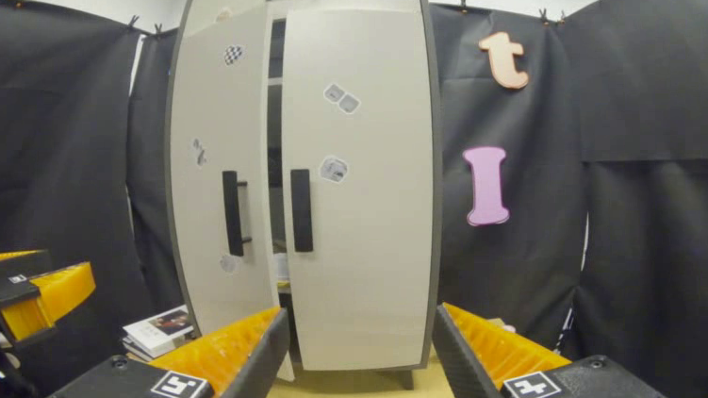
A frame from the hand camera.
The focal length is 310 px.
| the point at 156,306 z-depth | 108.1 centimetres. |
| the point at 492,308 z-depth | 104.8 centimetres. |
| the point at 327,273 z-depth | 49.5 centimetres. |
